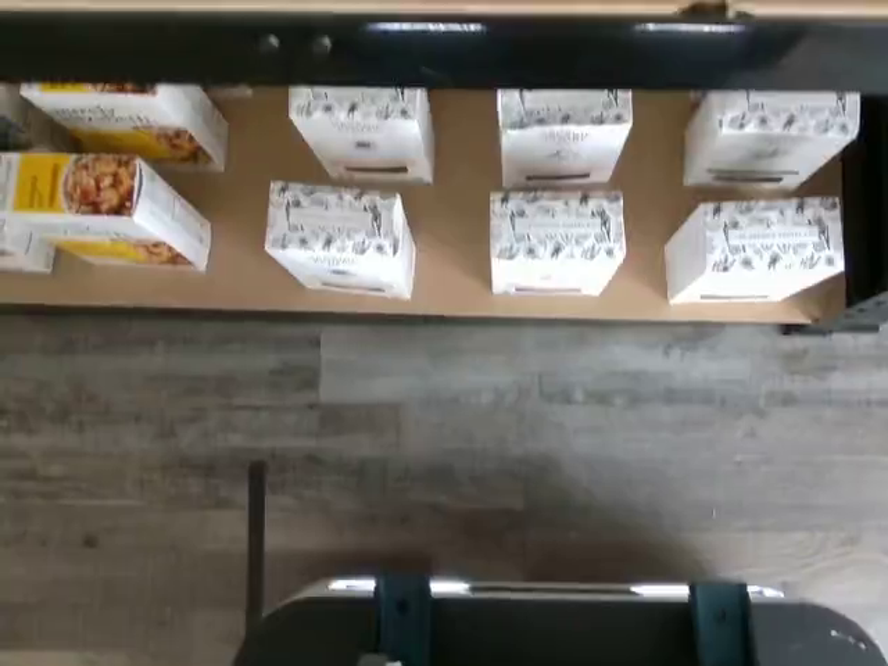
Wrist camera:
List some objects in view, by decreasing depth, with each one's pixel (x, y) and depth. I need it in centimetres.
1. white yellow food box: [21, 250]; 89.7 cm
2. white yellow food box: [179, 124]; 85.0 cm
3. white yellow food box: [357, 133]; 83.0 cm
4. white yellow food box: [548, 138]; 81.0 cm
5. white yellow food box: [749, 138]; 79.5 cm
6. white yellow food box: [337, 239]; 77.0 cm
7. white yellow food box: [99, 208]; 76.6 cm
8. white yellow food box: [551, 243]; 76.1 cm
9. white yellow food box: [736, 250]; 75.1 cm

